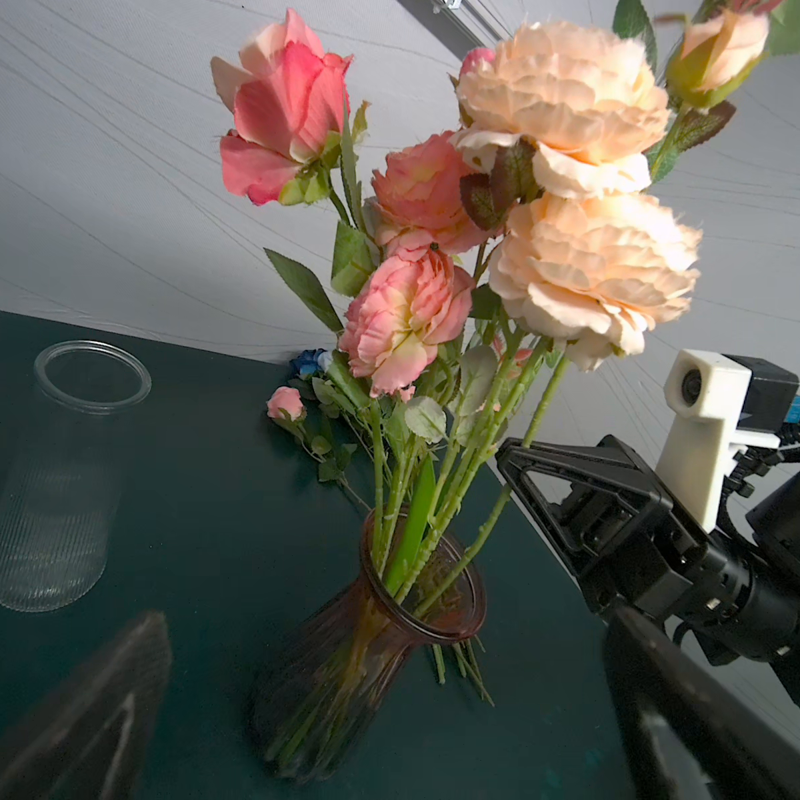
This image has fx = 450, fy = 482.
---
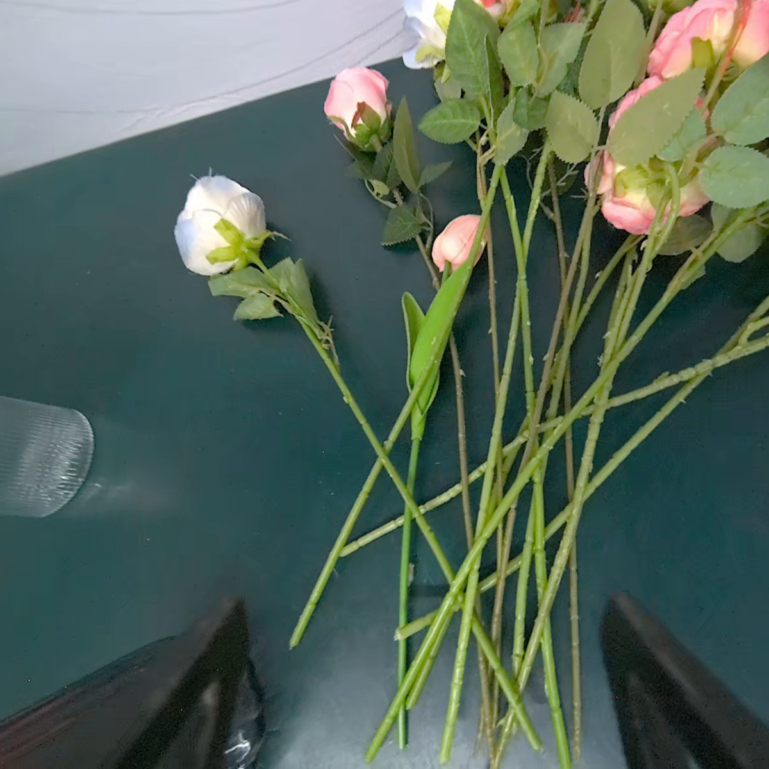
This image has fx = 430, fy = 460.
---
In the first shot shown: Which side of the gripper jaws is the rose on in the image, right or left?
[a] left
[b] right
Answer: [b]
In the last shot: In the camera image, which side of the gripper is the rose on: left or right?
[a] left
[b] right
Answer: [a]
